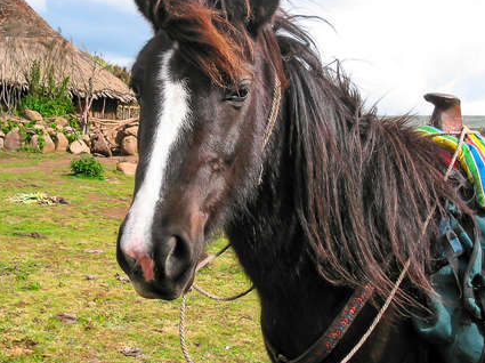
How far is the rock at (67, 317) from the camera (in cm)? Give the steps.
Endpoints: (55, 315), (77, 319)
True span ~ 23.6 cm
Span in pixels = sqrt((77 - 55)**2 + (319 - 315)**2) = 22 px
Focal length ~ 450 px
Distance = focal length * true span / span in pixels = 450 * 23.6 / 22 = 482.7 cm
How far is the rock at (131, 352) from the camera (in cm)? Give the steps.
Endpoints: (118, 350), (141, 352)
True span ~ 20.7 cm
Span in pixels = sqrt((141 - 118)**2 + (352 - 350)**2) = 23 px
Distance = focal length * true span / span in pixels = 450 * 20.7 / 23 = 405.0 cm
